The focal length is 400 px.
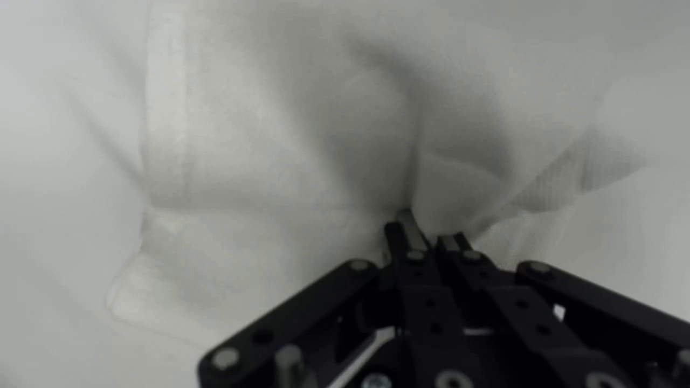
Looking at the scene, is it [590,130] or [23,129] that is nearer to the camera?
[590,130]

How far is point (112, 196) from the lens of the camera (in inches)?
7.68

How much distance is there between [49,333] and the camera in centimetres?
24.5

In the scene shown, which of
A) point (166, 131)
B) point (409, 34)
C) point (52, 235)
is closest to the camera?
point (409, 34)

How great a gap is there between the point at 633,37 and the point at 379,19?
9.1 cm

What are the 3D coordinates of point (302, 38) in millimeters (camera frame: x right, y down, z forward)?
(-17, -58, 146)

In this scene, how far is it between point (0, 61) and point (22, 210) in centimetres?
7.6

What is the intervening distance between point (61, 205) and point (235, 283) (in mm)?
98

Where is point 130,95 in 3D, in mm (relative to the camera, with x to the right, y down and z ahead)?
(-94, -44, 171)

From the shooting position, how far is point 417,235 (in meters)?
0.150

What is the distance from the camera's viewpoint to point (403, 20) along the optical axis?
0.140 meters

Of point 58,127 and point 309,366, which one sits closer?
point 309,366

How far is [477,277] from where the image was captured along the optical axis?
12.0 centimetres

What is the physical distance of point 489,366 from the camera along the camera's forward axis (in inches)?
3.36

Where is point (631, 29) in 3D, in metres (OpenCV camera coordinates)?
(0.101, -0.059, 0.141)

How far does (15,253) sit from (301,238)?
0.167m

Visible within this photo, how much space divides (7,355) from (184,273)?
0.558 ft

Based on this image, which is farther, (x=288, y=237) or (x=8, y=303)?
(x=8, y=303)

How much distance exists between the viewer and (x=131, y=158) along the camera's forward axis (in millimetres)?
185

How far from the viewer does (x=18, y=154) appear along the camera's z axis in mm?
190

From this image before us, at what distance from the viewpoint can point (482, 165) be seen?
0.151m

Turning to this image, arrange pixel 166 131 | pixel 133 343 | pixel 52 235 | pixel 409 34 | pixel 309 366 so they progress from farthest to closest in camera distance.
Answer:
pixel 133 343 > pixel 52 235 > pixel 166 131 > pixel 409 34 > pixel 309 366

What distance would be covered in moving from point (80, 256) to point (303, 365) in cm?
18.7
